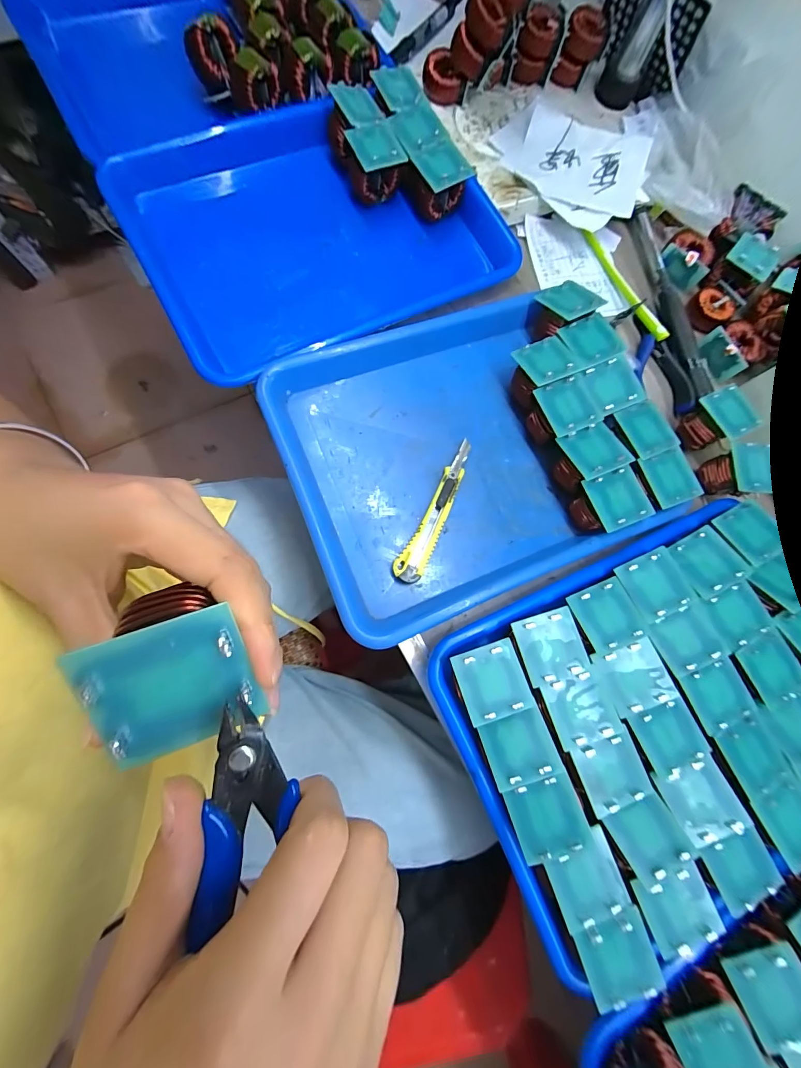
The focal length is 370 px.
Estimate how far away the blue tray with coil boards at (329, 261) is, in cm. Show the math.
Opposite edges: (162, 307), (476, 181)
True size parallel to the image plane ≈ 32.9 cm
Size in the image = √((476 − 162)² + (307 − 181)²) = 338 px
Depth = focal length × true size / size in the image = 370 × 32.9 / 338 = 36.0 cm
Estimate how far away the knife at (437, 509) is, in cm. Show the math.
Opposite edges: (470, 445), (395, 579)
True size parallel to the image plane ≈ 13.4 cm
Size in the image = √((470 − 395)² + (579 − 445)²) = 154 px
Depth = focal length × true size / size in the image = 370 × 13.4 / 154 = 32.2 cm
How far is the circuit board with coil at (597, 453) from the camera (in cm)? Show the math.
Opposite edges: (552, 477), (622, 442)
True size parallel to the image plane ≈ 6.9 cm
Size in the image = √((622 − 552)² + (477 − 442)²) = 78 px
Depth = focal length × true size / size in the image = 370 × 6.9 / 78 = 32.7 cm
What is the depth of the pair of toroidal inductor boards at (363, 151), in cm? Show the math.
Opposite edges: (332, 84), (389, 199)
True size parallel to the image plane ≈ 12.7 cm
Size in the image = √((389 − 332)² + (199 − 84)²) = 128 px
Depth = focal length × true size / size in the image = 370 × 12.7 / 128 = 36.7 cm
